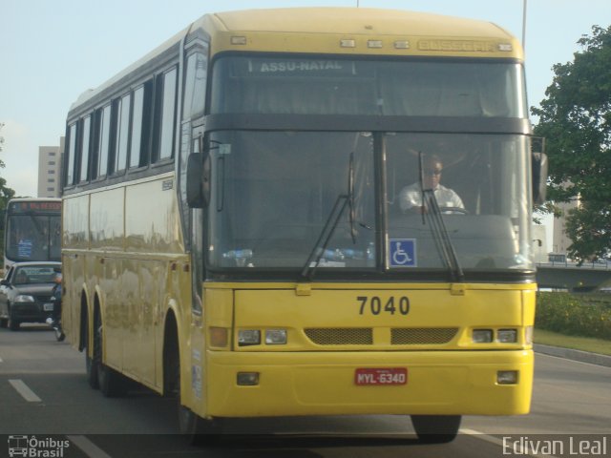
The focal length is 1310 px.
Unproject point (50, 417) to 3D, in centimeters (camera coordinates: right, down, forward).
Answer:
(-255, 188, 1303)

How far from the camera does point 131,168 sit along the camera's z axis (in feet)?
44.8

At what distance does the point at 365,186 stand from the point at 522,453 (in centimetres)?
265

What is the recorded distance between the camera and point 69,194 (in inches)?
722

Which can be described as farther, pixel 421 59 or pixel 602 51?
pixel 602 51

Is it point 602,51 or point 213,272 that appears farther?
point 602,51

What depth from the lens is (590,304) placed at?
107ft

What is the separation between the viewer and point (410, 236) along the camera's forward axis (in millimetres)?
9547

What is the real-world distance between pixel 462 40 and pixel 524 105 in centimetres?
69

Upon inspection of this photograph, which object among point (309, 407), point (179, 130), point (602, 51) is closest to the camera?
point (309, 407)

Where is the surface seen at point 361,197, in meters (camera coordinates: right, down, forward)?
(0.41, -0.23, 9.55)

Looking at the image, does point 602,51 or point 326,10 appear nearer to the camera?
point 326,10

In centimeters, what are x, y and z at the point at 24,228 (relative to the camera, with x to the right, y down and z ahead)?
(-922, -2, 4281)

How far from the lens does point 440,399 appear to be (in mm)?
9477

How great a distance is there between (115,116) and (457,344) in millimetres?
6794

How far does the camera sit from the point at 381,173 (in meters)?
9.59

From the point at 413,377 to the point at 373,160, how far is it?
1.61 meters

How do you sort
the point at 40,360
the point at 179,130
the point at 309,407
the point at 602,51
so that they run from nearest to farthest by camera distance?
the point at 309,407 < the point at 179,130 < the point at 40,360 < the point at 602,51

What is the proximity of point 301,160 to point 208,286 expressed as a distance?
1145mm

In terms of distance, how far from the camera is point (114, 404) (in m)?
14.5

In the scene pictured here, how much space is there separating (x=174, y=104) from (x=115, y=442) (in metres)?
3.01

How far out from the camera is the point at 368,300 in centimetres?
944

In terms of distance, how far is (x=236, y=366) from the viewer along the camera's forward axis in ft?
30.4
